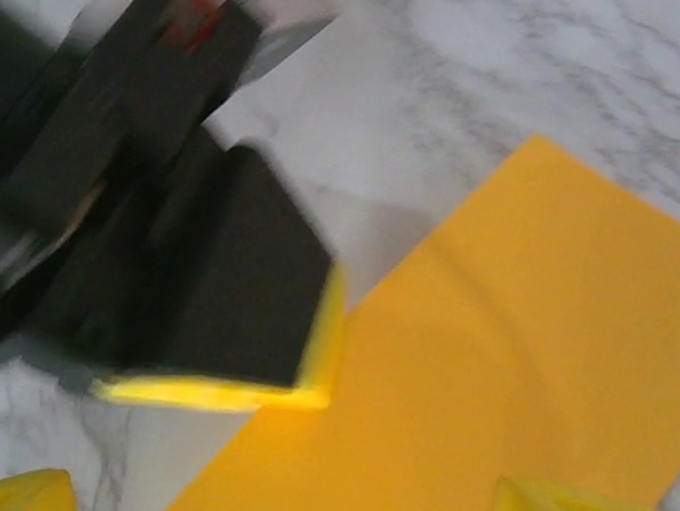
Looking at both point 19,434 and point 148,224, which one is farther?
point 19,434

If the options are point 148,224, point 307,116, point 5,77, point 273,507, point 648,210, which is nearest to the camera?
point 5,77

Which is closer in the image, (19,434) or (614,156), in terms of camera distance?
(19,434)

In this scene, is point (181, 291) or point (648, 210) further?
point (648, 210)

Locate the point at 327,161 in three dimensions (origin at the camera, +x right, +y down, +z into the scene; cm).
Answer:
(-0.5, -3.8, 24.7)

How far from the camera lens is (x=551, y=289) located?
0.211 meters

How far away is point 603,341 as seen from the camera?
0.201 meters

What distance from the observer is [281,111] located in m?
0.262

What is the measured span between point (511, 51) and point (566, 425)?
0.545 feet

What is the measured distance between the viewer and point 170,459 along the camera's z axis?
185mm

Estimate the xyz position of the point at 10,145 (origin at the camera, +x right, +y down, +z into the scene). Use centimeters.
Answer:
(-5.6, -1.9, 9.8)

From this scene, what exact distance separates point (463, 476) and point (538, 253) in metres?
0.082

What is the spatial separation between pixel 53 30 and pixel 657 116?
282 millimetres

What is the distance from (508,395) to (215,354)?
111 millimetres

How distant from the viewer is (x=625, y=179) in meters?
0.238

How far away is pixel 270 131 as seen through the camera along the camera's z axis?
0.840ft

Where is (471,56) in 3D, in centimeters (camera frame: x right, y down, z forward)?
(5.7, -8.8, 27.6)

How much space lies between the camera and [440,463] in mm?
182

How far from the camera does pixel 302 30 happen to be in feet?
0.552

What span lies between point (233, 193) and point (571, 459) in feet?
0.419

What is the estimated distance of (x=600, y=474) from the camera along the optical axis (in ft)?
0.593

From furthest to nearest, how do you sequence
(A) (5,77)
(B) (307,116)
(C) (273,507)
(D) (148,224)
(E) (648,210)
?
1. (B) (307,116)
2. (E) (648,210)
3. (C) (273,507)
4. (D) (148,224)
5. (A) (5,77)

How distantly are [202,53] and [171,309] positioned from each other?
4.7 cm
